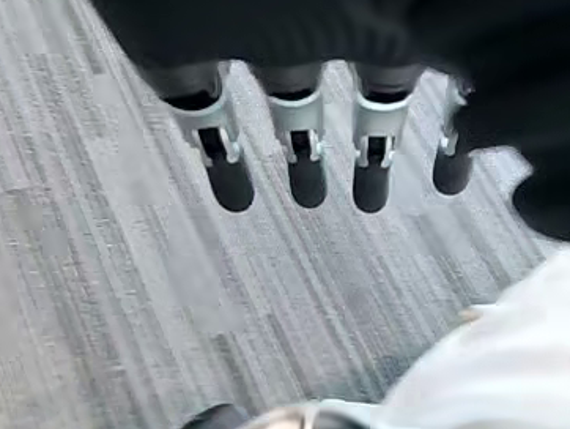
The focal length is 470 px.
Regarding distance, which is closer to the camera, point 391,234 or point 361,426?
point 361,426

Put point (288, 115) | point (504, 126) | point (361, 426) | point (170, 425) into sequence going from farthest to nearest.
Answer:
point (170, 425) > point (361, 426) > point (288, 115) > point (504, 126)

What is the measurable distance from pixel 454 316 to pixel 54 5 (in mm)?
684

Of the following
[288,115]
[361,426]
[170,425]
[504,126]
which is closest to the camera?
[504,126]

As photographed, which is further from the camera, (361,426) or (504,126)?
(361,426)

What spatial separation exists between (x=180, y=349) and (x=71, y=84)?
1.206 ft

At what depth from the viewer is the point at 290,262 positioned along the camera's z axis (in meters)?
0.62

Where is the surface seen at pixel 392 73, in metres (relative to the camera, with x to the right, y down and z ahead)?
(0.029, -0.037, 0.126)

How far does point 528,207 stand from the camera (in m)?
0.07

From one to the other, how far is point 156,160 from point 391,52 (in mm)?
584

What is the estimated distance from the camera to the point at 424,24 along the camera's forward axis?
2.47 inches

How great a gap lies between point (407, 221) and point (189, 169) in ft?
1.01

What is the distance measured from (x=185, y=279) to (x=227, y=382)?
0.429 feet

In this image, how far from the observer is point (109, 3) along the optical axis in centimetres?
8.2

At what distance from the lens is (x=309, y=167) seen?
175 millimetres

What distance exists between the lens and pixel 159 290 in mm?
570

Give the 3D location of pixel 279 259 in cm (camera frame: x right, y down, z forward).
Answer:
(-0.6, 5.9, 61.5)

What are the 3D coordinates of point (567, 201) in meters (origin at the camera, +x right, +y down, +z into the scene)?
(0.038, -0.002, 0.061)

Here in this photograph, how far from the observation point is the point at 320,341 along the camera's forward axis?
0.58 m

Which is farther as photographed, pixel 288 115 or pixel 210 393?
pixel 210 393

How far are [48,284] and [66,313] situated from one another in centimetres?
3.8

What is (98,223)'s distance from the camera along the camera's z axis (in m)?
0.59

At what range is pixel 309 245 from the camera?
0.63 meters
